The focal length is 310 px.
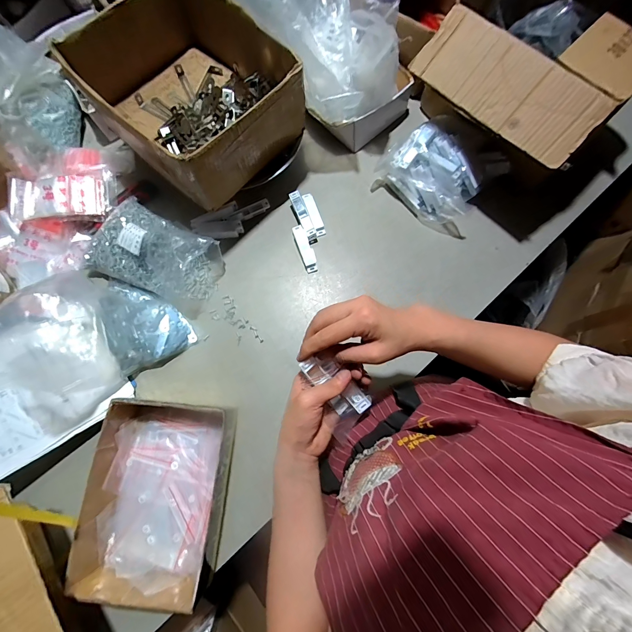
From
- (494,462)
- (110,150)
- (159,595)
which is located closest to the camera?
(494,462)

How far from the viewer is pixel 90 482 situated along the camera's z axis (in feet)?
1.404

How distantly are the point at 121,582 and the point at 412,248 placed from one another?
0.680m

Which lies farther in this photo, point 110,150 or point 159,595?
point 110,150

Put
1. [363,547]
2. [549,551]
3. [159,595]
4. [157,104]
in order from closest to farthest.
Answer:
1. [549,551]
2. [363,547]
3. [159,595]
4. [157,104]

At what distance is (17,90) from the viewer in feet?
1.811

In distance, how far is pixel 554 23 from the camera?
473mm

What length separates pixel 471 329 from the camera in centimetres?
36.9

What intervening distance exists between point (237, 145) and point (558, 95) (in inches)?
18.39

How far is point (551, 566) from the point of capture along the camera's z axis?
170mm

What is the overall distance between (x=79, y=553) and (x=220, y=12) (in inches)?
33.32

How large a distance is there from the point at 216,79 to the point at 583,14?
2.003 feet

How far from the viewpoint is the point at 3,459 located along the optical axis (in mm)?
447

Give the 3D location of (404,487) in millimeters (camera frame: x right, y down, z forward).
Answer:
(71, 138, 246)

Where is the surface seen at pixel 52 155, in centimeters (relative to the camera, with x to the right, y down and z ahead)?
(-51.7, -31.4, 60.2)

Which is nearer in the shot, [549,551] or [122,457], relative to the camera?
[549,551]

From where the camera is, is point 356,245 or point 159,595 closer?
point 159,595

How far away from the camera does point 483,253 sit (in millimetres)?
582

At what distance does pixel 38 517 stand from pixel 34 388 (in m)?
0.225

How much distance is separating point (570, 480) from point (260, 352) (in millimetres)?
432

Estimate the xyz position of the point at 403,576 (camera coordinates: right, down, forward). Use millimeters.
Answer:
(58, 172, 203)

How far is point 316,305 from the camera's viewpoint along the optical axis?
1.843ft

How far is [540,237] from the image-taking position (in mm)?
587
